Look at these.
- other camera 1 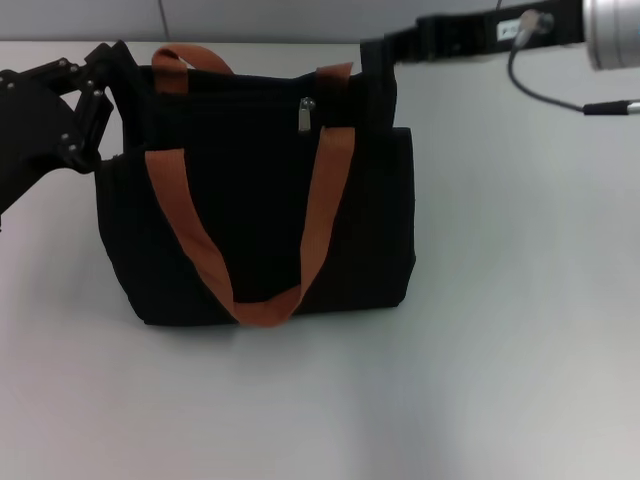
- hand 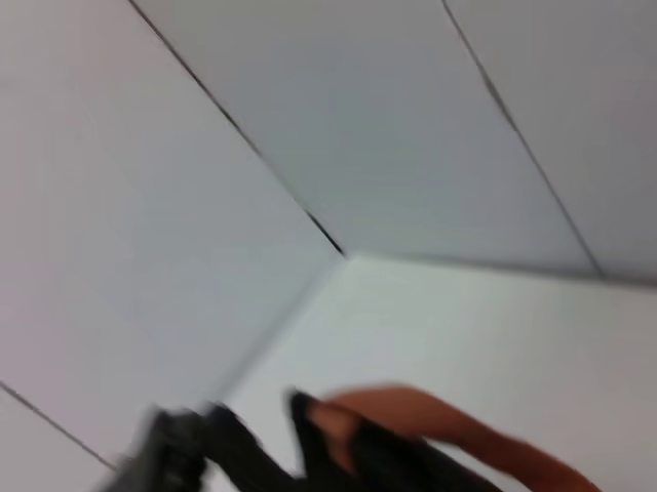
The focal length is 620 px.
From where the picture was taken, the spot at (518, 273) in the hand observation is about 61.7 cm away.
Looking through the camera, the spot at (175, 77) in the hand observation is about 72.3 cm away.
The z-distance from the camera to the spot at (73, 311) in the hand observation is 69.1 cm.
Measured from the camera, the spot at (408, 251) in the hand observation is 73.7 cm away.
